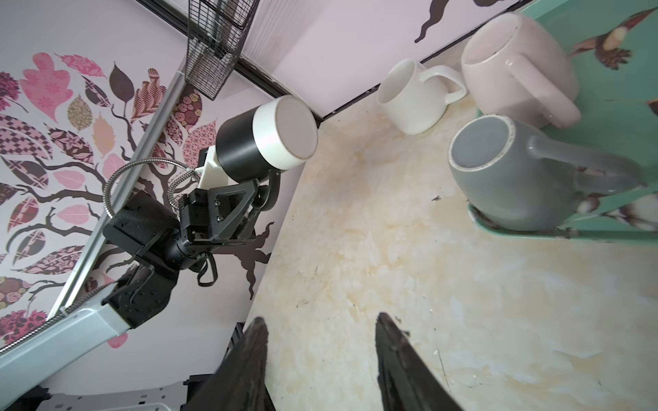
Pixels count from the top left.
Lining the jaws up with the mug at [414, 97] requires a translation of 6.0 in right and 2.1 in up.
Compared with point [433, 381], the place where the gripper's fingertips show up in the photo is higher.
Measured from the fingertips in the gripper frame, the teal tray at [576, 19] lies 12.0 in right, 5.4 in up and 10.3 in forward.
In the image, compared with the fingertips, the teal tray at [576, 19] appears higher.
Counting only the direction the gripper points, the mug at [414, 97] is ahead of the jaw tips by 12.5 in.
